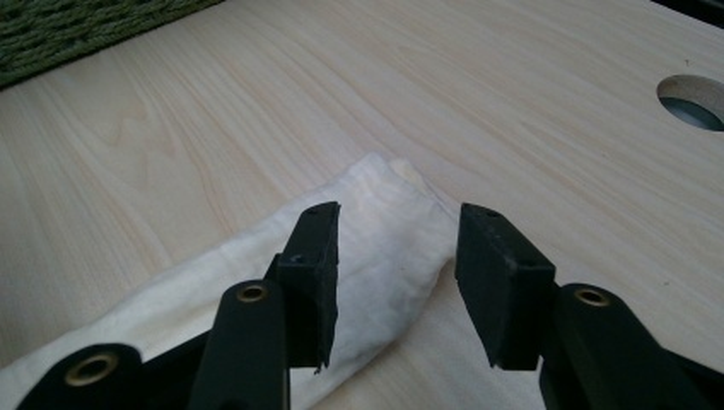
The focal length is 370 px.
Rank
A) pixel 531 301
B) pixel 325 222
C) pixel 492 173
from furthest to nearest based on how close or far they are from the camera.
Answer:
1. pixel 492 173
2. pixel 325 222
3. pixel 531 301

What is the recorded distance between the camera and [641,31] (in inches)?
10.19

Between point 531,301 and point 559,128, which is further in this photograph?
point 559,128

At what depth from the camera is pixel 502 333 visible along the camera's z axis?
0.236 ft

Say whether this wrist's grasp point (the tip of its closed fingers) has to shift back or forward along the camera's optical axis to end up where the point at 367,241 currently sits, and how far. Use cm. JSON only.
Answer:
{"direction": "forward", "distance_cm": 6.1}

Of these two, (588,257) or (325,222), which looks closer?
(325,222)

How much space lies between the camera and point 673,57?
0.24 metres

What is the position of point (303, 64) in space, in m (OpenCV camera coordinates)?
(-0.039, -0.095, 0.249)

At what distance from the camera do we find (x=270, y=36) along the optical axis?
267 mm

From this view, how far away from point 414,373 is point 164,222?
5.41 inches

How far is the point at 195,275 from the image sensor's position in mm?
169

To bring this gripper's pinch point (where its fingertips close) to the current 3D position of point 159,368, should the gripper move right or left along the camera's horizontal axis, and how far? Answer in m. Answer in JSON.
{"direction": "left", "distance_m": 0.042}

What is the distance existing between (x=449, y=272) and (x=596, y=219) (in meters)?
0.08

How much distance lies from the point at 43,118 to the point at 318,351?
0.843 ft

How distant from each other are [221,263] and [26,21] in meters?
0.20

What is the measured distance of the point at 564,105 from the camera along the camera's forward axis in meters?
0.22

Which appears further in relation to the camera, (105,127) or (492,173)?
(105,127)

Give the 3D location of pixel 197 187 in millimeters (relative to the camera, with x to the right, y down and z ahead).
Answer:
(-87, -9, 196)

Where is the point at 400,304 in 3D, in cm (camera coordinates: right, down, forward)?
(1.6, 4.2, 15.7)

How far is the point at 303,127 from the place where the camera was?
0.22 m

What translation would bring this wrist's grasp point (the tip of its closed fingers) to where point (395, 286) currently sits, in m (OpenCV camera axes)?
(0.006, 0.029, 0.048)

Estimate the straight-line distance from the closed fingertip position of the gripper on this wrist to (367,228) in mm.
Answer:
65

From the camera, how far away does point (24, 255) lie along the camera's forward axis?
0.581 feet

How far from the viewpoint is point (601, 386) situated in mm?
49

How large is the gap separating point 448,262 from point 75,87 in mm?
261

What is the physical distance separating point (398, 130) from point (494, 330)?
0.15 meters

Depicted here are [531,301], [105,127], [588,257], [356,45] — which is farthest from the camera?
[356,45]
